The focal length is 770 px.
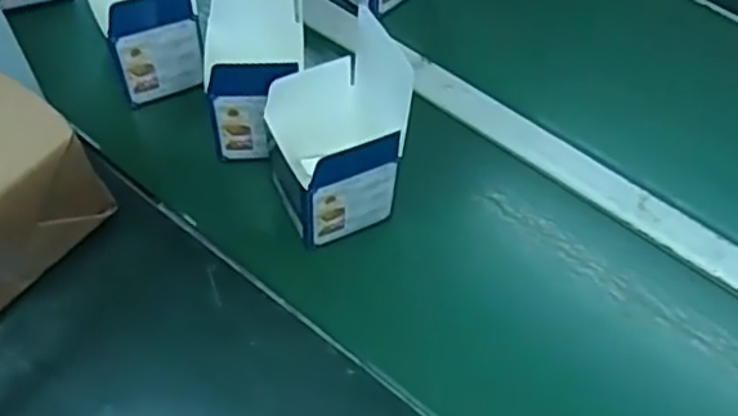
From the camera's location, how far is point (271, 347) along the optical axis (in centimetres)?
60.2

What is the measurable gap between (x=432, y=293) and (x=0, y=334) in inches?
13.57

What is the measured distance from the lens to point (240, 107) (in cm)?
63.1

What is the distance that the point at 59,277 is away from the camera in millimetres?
618

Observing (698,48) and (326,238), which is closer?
(326,238)

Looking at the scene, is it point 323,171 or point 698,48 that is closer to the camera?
point 323,171

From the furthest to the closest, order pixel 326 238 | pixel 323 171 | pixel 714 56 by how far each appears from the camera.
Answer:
pixel 714 56 > pixel 326 238 > pixel 323 171

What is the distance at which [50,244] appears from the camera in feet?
1.941

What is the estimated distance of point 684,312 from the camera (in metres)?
0.625

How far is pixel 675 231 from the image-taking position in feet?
2.169

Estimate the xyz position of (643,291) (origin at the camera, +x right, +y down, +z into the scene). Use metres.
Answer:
(0.223, 0.068, 0.632)

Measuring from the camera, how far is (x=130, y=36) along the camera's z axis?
2.129 feet

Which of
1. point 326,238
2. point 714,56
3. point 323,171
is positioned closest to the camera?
point 323,171

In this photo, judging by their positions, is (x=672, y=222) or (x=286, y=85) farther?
(x=672, y=222)

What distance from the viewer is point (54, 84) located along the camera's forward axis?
2.524 ft

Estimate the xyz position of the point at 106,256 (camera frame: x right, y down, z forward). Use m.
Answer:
(-0.215, 0.040, 0.631)

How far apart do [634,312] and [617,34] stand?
1.029 ft

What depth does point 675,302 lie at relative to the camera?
0.629 m

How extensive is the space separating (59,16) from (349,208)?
0.409 m

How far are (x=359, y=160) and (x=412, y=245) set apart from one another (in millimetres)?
122

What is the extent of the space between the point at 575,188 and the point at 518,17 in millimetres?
215

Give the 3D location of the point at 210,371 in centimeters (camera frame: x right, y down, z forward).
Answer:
(-12.2, 12.5, 59.3)

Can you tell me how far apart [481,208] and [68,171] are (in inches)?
13.32
